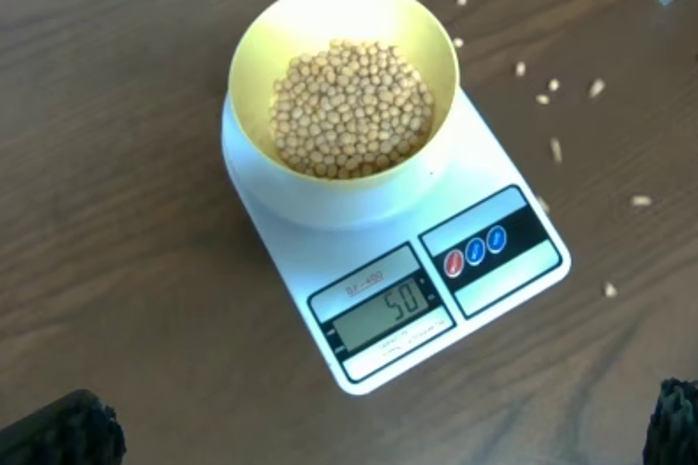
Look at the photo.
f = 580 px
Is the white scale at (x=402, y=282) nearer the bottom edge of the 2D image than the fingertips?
No
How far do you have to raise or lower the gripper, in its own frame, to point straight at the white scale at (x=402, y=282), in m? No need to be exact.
Down 0.10 metres
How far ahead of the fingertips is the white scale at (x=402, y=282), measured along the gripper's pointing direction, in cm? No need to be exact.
21 centimetres
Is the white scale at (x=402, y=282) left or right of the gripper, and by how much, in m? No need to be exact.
Right 0.01 metres
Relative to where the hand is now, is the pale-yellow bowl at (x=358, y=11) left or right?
Left
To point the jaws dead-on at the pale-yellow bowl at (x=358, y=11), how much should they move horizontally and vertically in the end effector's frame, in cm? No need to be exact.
Left 1 centimetre, then up 4 centimetres
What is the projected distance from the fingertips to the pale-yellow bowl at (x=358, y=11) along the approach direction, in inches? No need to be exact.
11 inches
